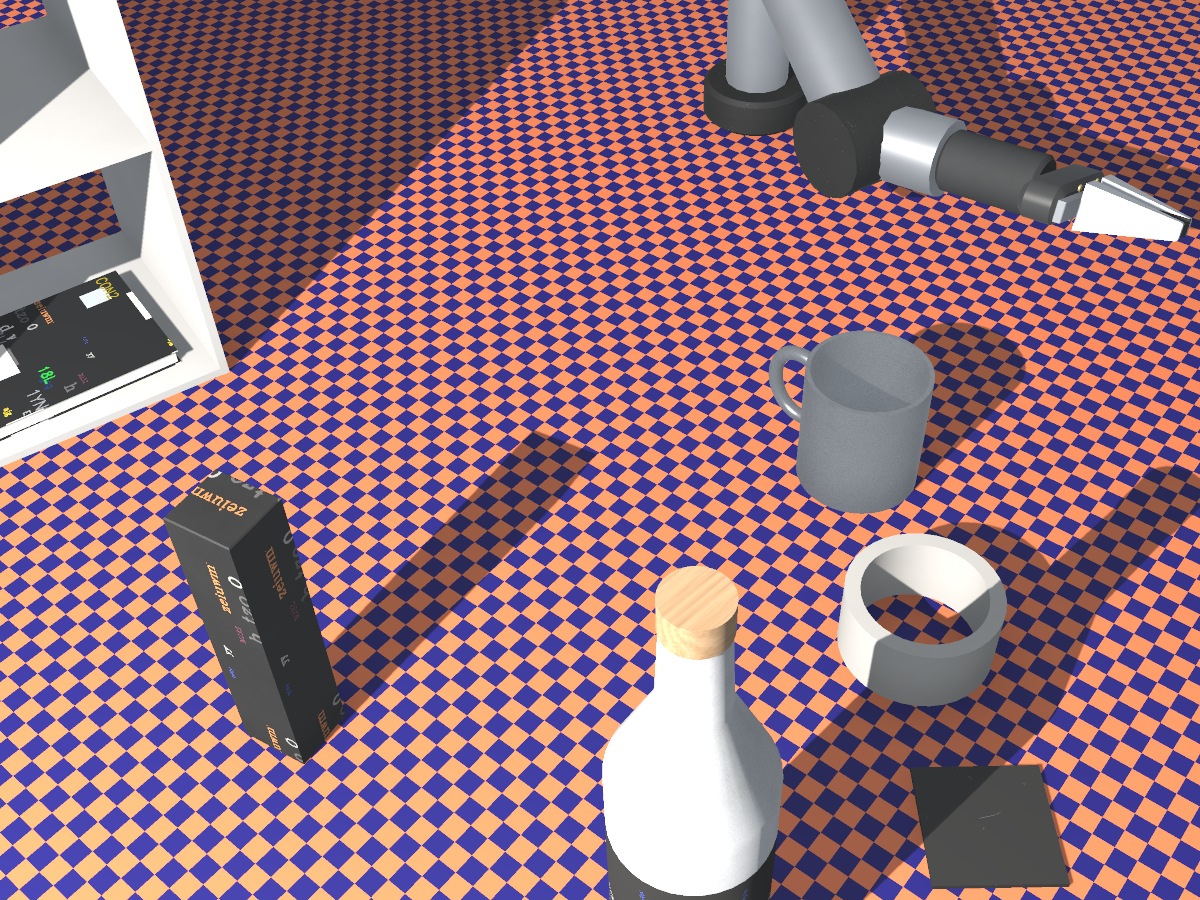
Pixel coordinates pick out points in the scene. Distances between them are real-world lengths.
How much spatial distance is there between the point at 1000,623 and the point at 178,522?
0.46 m

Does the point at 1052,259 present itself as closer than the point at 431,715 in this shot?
No

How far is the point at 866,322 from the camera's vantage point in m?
1.06

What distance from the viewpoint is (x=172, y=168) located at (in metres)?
1.25

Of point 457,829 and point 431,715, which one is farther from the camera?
point 431,715

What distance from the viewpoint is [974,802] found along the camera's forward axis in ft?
2.48

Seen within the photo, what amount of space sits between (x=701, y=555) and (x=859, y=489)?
4.51 inches

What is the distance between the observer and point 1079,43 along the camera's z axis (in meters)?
1.35

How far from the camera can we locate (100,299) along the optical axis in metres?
1.08

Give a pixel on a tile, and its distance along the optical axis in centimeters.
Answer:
(987, 827), 74.4 centimeters

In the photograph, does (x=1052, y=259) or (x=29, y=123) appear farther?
(x=1052, y=259)

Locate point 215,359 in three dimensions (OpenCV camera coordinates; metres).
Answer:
(-0.295, -0.069, 1.035)

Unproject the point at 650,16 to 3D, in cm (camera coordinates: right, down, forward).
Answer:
(5.3, -45.8, 142.5)

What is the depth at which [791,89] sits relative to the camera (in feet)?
4.08

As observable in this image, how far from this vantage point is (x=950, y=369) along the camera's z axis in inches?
39.99

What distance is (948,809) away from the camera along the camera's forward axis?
0.75 meters

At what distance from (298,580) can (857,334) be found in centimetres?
41.1

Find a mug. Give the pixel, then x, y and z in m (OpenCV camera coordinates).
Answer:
[852, 441], at (0.163, -0.005, 0.870)

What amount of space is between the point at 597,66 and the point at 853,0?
29.8 cm
